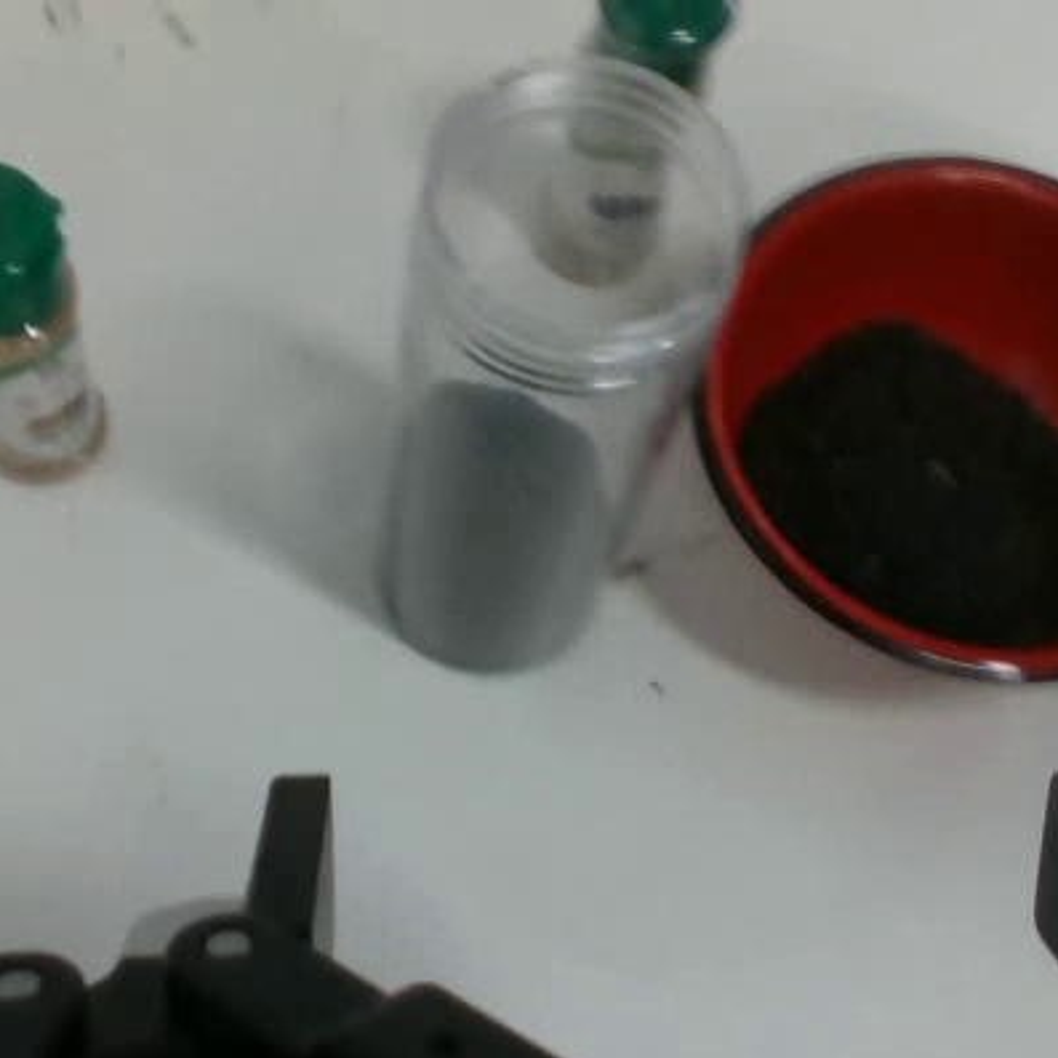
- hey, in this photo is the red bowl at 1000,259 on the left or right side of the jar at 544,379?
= right
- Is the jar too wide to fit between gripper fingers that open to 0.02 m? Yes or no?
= yes
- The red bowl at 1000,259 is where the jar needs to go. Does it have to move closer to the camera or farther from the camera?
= farther
